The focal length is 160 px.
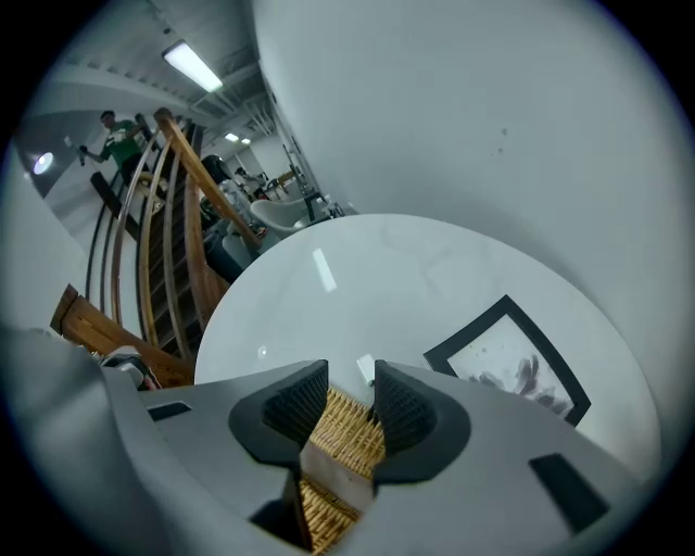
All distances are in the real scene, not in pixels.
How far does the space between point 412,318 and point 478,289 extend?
9.1 cm

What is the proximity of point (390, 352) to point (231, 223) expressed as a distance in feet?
7.539

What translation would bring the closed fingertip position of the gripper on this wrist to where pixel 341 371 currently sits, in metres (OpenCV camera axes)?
(-0.003, 0.050, 0.067)

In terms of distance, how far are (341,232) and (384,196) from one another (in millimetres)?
337

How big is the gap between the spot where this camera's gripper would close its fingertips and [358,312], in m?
0.111

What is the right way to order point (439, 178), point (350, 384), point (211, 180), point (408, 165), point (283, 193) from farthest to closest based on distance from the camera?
1. point (283, 193)
2. point (211, 180)
3. point (408, 165)
4. point (439, 178)
5. point (350, 384)

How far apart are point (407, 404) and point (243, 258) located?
2181 millimetres

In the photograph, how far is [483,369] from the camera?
0.118m

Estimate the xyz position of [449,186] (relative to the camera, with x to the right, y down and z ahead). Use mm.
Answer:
(200, -194, 279)

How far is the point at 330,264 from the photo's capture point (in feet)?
0.977

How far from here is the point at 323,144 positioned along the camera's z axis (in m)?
0.897

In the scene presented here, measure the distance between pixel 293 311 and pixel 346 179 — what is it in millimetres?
882

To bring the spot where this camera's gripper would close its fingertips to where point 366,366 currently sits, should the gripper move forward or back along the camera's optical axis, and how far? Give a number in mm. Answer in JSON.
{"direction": "forward", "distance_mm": 62}

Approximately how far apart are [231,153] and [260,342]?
4648mm

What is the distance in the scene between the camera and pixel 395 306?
0.201 m

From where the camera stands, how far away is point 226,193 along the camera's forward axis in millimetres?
2074

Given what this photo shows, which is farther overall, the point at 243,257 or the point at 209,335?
the point at 243,257

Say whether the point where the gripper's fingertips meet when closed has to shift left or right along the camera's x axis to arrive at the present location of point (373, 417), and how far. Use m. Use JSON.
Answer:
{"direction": "right", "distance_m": 0.028}

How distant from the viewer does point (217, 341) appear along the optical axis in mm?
278

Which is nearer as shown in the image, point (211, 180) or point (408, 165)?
point (408, 165)

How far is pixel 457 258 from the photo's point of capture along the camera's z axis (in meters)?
0.208

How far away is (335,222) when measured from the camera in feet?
1.287

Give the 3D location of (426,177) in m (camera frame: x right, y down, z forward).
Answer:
(0.175, -0.241, 0.325)

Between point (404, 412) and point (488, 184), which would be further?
point (488, 184)

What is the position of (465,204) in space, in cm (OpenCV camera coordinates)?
(22.2, -14.9, 26.5)

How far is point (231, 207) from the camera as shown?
197.7 centimetres

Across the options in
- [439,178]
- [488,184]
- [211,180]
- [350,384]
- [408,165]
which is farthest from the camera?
[211,180]
